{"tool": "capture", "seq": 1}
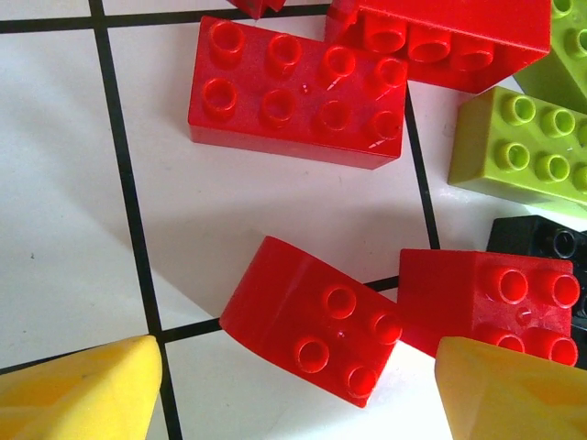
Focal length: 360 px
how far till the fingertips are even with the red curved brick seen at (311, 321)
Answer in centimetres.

0.5cm

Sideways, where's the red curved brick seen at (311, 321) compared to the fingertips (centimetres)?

right: 0.4cm

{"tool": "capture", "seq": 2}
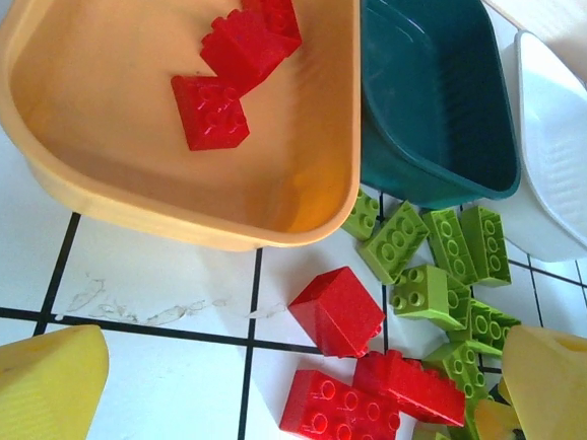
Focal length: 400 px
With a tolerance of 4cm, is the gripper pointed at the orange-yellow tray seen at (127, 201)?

nope

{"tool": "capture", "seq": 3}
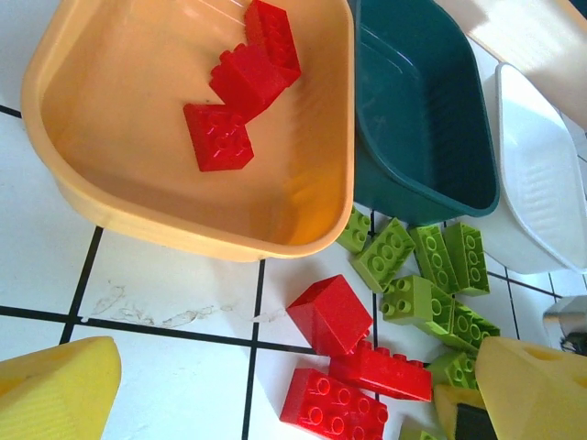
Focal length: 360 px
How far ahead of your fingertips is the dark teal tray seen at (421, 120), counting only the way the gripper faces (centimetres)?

34.1cm

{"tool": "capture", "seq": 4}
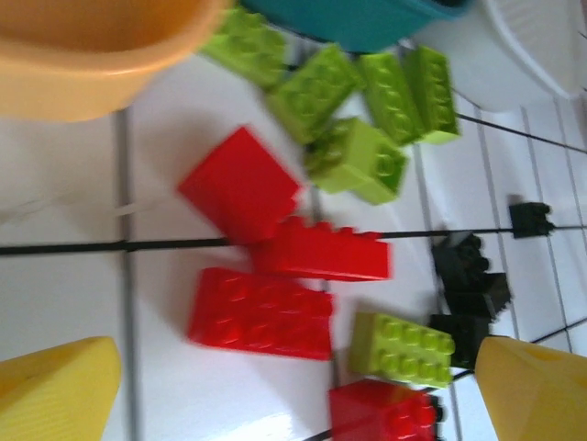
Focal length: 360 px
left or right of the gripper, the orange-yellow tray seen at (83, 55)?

left

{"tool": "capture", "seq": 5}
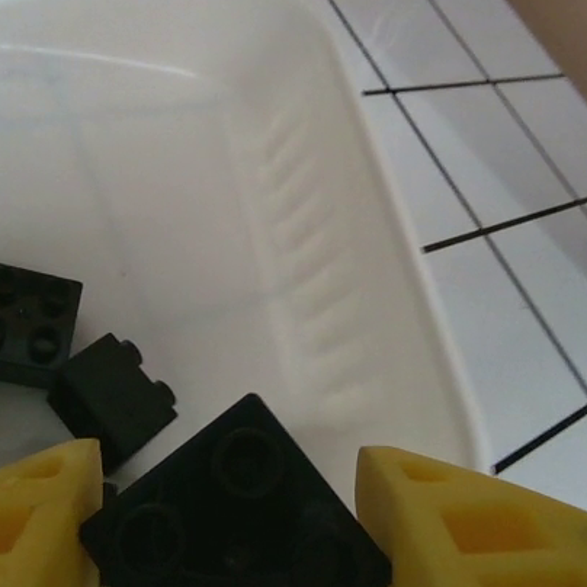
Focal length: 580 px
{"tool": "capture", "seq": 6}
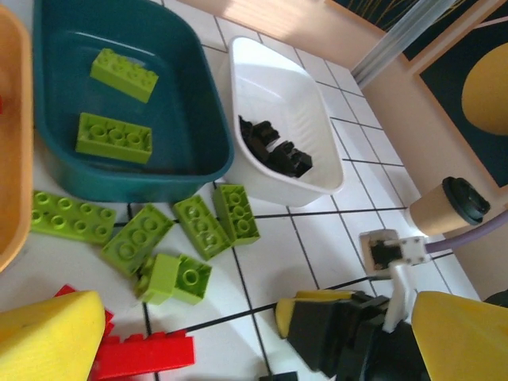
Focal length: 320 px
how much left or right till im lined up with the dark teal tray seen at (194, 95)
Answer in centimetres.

left: 7.0cm

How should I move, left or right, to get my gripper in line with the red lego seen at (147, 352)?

left

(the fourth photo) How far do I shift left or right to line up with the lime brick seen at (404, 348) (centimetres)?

right: 5.9cm

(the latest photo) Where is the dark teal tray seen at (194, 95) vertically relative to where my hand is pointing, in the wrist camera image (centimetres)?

up: 1.1cm

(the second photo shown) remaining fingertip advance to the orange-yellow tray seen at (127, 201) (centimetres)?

5.8cm

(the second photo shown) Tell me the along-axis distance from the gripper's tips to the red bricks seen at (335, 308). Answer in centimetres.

10.0cm

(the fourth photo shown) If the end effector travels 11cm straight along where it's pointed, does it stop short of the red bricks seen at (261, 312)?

nope

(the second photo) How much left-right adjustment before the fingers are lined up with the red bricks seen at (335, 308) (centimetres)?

right: 1.9cm

